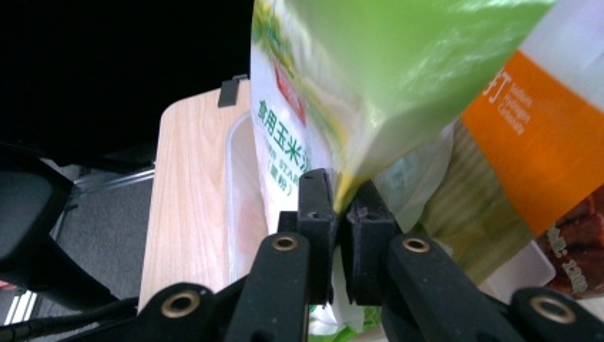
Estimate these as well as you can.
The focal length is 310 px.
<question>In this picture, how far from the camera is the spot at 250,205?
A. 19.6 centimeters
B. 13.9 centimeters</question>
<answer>A</answer>
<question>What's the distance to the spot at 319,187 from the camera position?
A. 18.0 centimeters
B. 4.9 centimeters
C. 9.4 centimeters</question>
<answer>C</answer>
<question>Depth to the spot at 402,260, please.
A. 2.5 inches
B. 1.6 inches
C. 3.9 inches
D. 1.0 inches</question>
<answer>A</answer>
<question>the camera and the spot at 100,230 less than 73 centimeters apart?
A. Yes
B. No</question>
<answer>B</answer>
